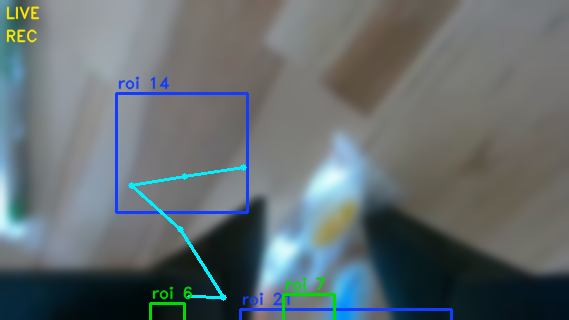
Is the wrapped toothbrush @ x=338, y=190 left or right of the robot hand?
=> Right.
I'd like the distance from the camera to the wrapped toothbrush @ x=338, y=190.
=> 11.5 cm.
